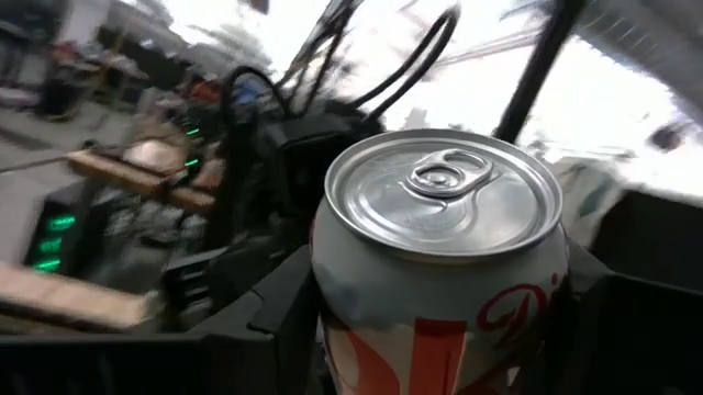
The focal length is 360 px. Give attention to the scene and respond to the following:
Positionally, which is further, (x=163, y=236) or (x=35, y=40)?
(x=35, y=40)

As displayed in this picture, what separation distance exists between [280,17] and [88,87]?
2641mm

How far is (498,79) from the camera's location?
11.193 ft

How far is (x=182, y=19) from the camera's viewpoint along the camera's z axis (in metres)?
4.508

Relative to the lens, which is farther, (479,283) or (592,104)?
(592,104)

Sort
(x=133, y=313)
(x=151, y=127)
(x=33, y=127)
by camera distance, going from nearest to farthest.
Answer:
(x=133, y=313) < (x=151, y=127) < (x=33, y=127)

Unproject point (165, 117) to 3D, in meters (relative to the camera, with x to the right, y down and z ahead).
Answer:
(-0.979, -0.429, 1.839)

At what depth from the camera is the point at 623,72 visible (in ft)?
9.726

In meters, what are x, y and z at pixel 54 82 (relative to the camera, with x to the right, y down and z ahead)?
(-3.722, -1.464, 4.379)

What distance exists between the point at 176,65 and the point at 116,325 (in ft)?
16.180

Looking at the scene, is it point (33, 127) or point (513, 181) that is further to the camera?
point (33, 127)

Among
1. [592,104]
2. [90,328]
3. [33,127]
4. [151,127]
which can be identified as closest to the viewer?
[90,328]

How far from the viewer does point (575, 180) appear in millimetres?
2107

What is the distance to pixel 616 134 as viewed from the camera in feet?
10.582

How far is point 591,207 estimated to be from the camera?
6.622ft

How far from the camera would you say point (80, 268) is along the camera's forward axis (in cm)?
179.6

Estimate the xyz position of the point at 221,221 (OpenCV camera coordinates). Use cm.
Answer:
(-19.0, 3.0, 51.2)

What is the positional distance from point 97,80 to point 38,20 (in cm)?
81.2

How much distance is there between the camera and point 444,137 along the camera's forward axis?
0.089 m

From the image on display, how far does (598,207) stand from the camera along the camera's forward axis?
199.5 centimetres

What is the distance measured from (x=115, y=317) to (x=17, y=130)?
14.371ft

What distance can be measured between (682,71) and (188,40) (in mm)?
5109

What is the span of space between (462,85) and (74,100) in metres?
4.781
